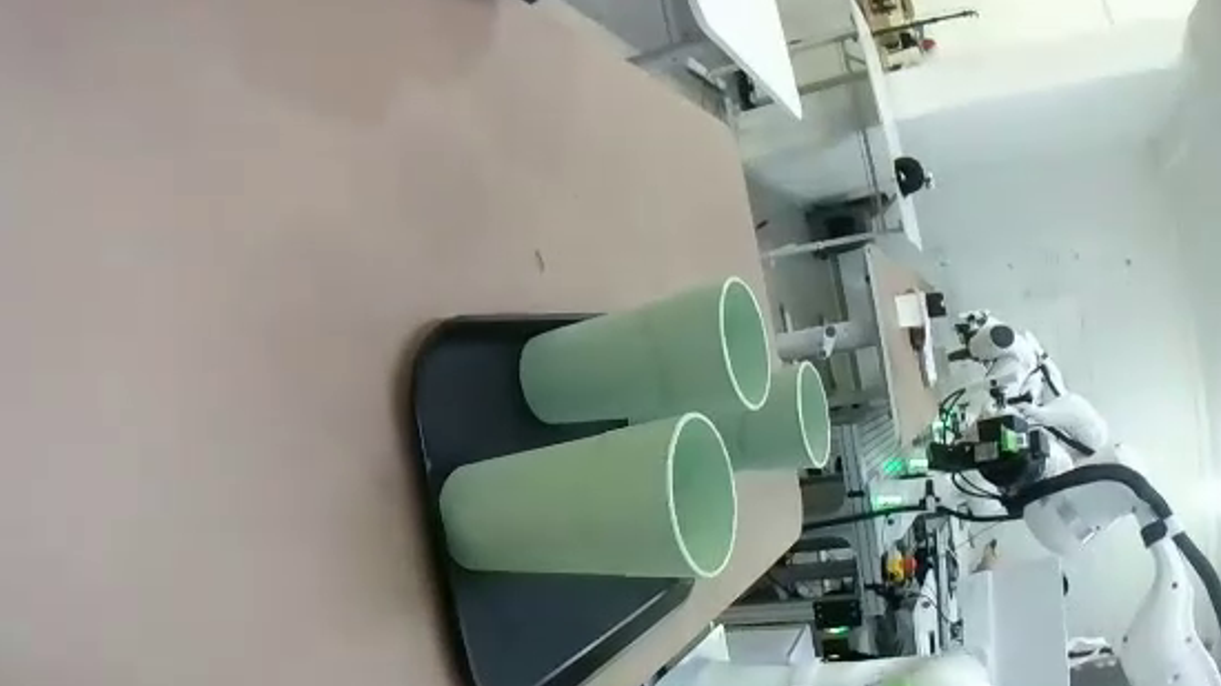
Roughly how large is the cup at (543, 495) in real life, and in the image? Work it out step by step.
True span: about 17.1 cm
Edge pixels: (440, 495), (733, 495)
Span in the image = 733 - 440 = 293 px
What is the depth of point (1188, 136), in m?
3.686
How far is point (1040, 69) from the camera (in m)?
3.433
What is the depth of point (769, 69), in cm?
143.9
